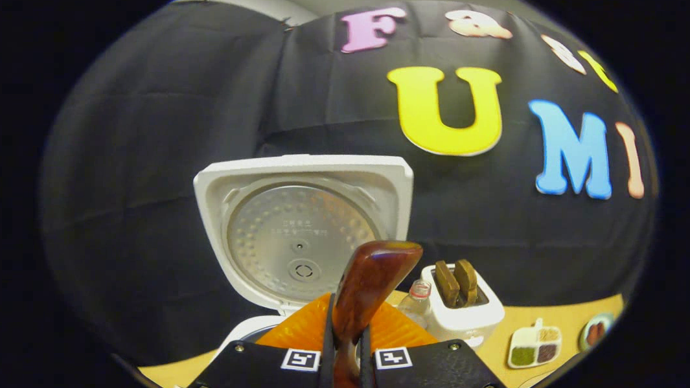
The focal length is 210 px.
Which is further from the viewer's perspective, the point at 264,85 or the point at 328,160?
the point at 264,85

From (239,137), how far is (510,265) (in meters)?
1.00

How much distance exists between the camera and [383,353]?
5.9cm

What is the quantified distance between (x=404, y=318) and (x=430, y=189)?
1.639 ft

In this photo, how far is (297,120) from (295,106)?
67 millimetres

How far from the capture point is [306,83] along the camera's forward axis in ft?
2.20

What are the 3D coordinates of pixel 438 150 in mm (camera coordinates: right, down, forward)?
(246, -133, 500)

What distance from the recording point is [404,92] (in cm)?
53.8

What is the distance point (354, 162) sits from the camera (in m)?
0.17

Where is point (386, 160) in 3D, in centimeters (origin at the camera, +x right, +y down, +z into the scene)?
(3.5, -3.2, 17.1)

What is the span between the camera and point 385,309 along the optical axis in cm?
10.6

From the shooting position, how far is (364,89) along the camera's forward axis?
61.5 cm

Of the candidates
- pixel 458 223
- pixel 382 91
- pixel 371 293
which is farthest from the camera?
pixel 382 91

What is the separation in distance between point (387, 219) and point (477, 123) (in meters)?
0.47

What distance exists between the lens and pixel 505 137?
406 millimetres

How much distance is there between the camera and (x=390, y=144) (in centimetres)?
61.2

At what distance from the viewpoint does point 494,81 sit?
1.264 feet

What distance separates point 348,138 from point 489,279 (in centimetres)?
64.2

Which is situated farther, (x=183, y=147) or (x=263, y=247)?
(x=183, y=147)

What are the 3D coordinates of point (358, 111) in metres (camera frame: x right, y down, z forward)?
(0.044, -0.306, 0.635)

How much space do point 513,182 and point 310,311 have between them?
550mm

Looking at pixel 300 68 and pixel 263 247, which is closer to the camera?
pixel 263 247

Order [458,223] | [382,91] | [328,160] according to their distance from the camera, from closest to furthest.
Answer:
[328,160], [458,223], [382,91]
